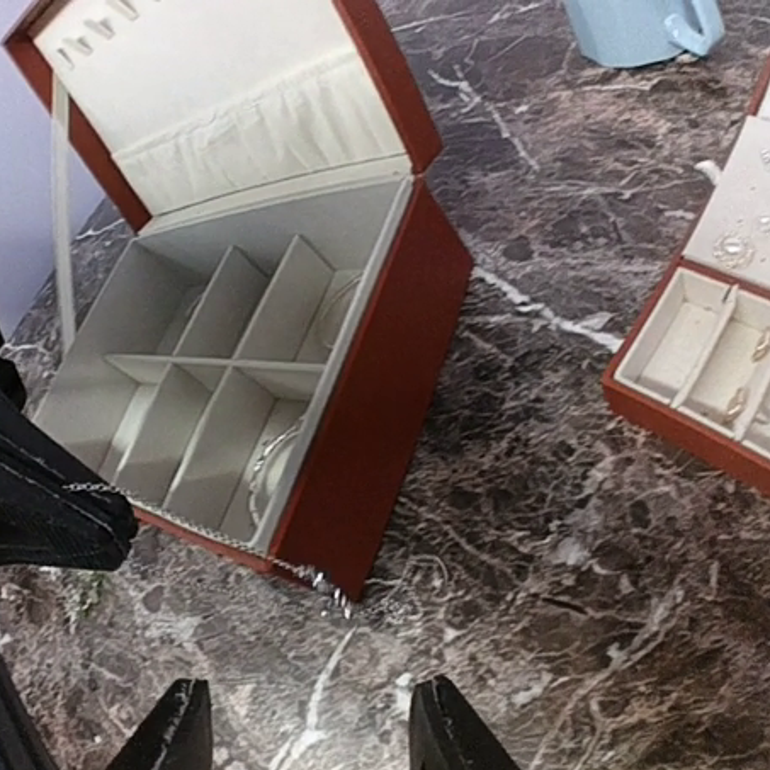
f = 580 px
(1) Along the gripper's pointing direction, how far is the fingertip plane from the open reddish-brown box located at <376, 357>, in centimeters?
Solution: 14.4 centimeters
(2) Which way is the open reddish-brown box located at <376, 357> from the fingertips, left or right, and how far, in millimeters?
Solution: Right: 24 millimeters
